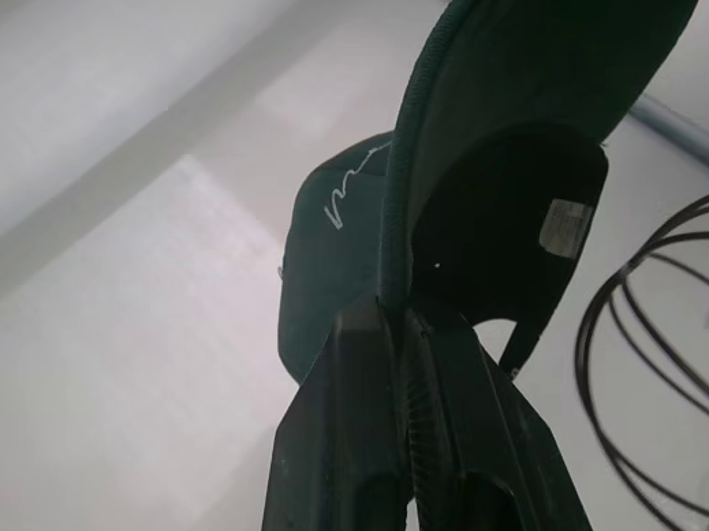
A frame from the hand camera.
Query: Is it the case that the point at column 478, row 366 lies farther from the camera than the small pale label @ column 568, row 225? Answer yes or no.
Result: no
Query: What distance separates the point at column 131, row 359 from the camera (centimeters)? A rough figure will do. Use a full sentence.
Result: The point at column 131, row 359 lies at roughly 62 centimeters from the camera.
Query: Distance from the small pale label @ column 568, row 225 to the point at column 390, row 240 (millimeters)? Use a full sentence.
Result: Taking depth into account, the point at column 390, row 240 and the small pale label @ column 568, row 225 are 101 millimeters apart.
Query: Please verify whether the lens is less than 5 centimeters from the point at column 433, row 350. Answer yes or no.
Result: no
